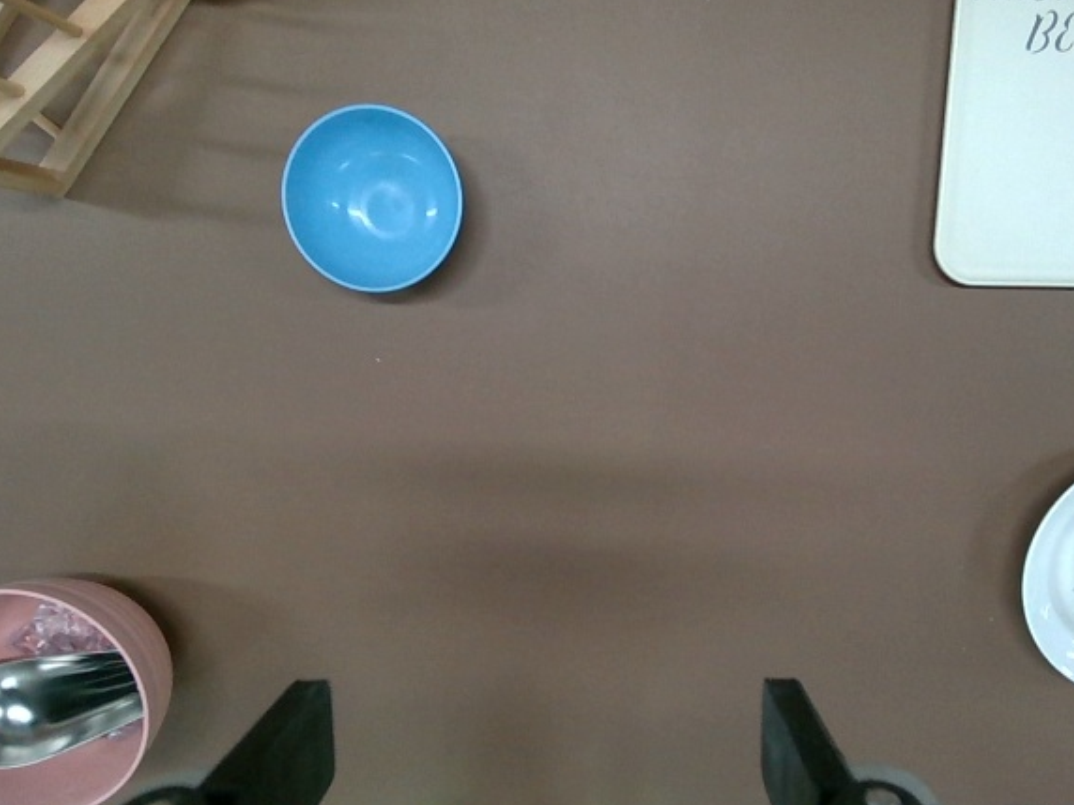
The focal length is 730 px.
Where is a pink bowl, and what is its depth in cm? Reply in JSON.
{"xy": [74, 781], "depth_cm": 61.3}
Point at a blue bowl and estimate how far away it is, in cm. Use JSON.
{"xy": [370, 184], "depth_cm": 57.1}
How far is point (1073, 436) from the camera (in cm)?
61.2
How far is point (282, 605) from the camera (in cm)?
65.0
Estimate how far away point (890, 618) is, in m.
0.643
